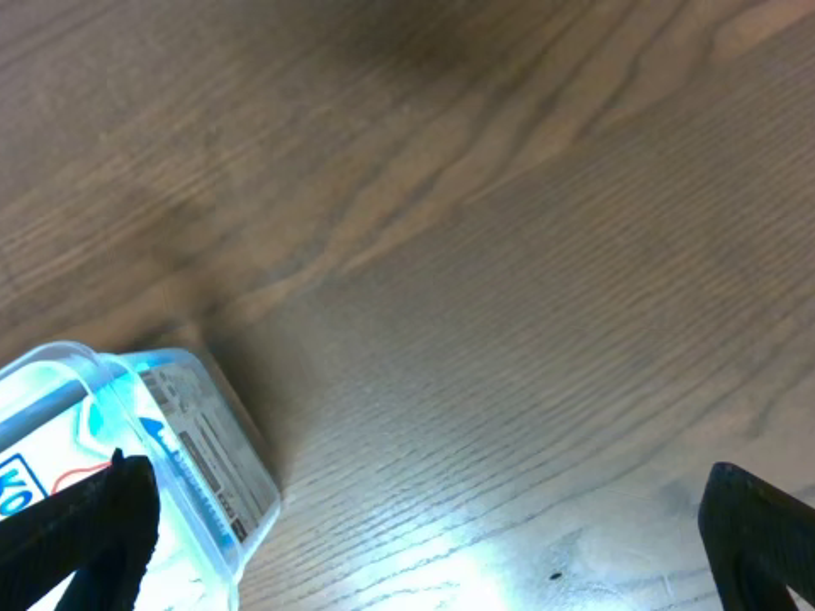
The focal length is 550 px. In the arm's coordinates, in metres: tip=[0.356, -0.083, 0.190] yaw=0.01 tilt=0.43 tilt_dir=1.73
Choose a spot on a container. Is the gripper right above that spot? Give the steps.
Container: pixel (72, 404)
Spot straight below the gripper: (455, 369)
Gap right in the picture ≈ -0.197 m
Gap up in the picture ≈ -0.020 m
Picture right, in the arm's axes = (cos(yaw), sin(yaw)) = (cos(0.01), sin(0.01)) = (1.000, 0.010)
Picture up, in the arm's axes = (-sin(yaw), cos(yaw)) = (-0.010, 1.000)
Move = gap right × picture right + gap up × picture up = -0.197 × (1.000, 0.010) + (-0.020) × (-0.010, 1.000) = (-0.197, -0.022) m
Target = tip + move = (0.356, -0.083) + (-0.197, -0.022) = (0.159, -0.105) m
Length of the move = √((-0.197)² + (-0.022)²) = 0.198 m
Lined up (within 0.02 m)? 0.198 ≥ 0.02, so no
